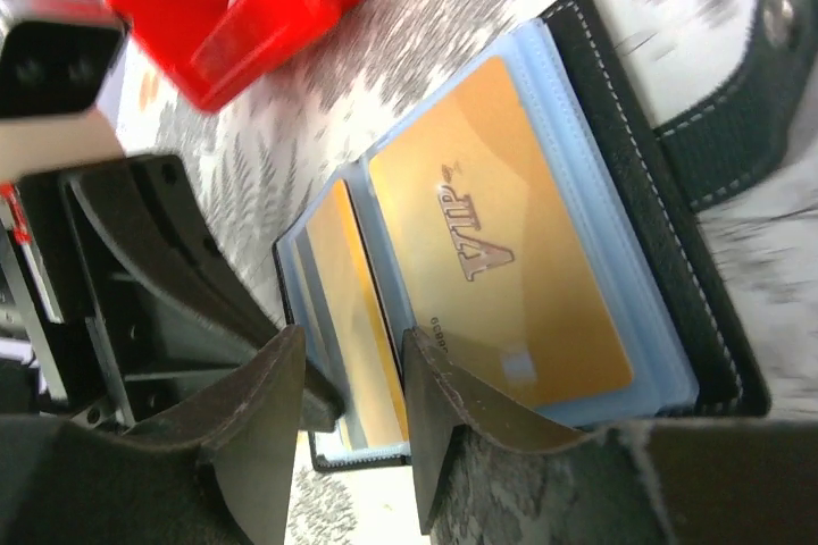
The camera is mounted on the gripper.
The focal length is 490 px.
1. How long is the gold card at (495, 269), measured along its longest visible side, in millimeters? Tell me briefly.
close to 87mm
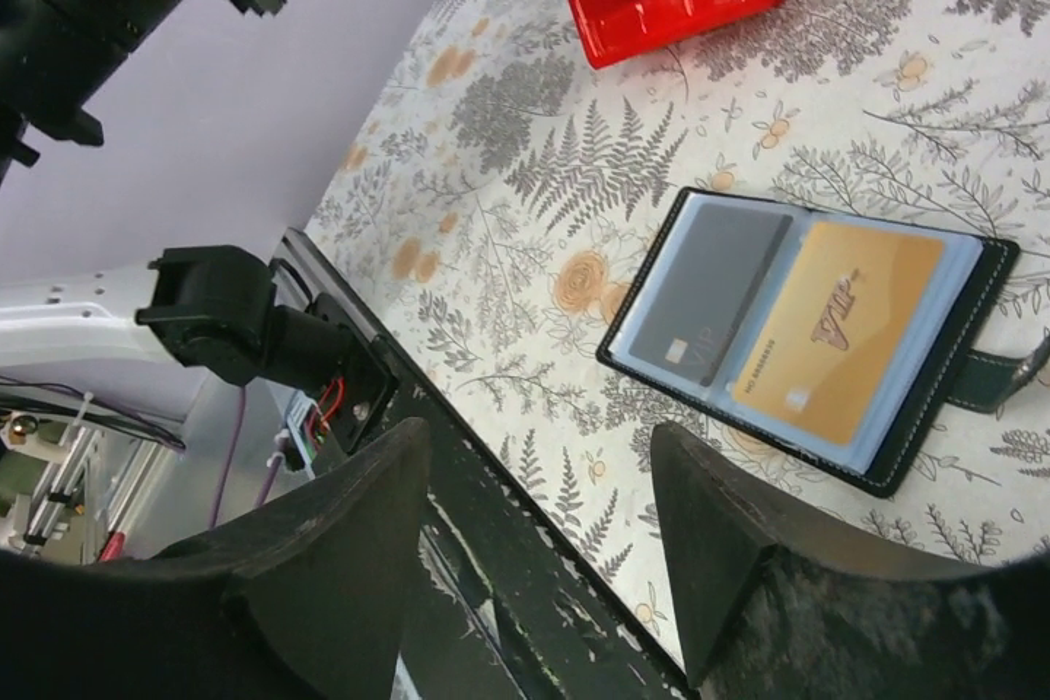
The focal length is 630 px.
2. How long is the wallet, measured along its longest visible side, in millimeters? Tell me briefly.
close to 173mm
